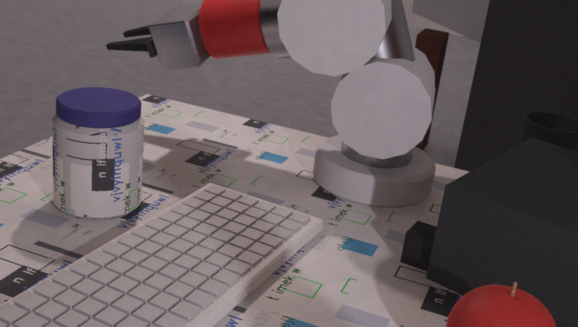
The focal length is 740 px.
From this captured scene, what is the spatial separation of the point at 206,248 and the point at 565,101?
1977mm

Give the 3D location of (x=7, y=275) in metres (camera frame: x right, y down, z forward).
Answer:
(-0.224, 0.089, 0.590)

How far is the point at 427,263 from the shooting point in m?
0.667

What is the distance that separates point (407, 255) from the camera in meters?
0.674

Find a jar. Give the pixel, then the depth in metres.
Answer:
(97,152), 0.657 metres

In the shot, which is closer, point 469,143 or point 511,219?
point 511,219

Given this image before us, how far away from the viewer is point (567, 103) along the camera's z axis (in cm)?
234.8

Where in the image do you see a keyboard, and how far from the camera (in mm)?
(170, 266), 597 mm

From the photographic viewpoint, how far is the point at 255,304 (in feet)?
1.938

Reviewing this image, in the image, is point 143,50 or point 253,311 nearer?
point 253,311

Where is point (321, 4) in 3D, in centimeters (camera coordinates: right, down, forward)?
(3.0, -14.8, 68.9)

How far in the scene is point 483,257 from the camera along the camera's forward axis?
616 mm

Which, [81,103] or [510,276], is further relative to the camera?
[81,103]

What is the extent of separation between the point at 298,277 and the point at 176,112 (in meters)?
0.424

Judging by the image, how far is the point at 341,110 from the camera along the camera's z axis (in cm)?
76.2

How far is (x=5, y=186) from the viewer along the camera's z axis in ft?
2.408

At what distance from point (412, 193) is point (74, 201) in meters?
0.344

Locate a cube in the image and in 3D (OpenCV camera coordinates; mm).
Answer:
[418, 245], at (117, 74, 666)

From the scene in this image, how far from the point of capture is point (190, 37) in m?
0.761

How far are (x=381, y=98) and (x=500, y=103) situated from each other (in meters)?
1.786
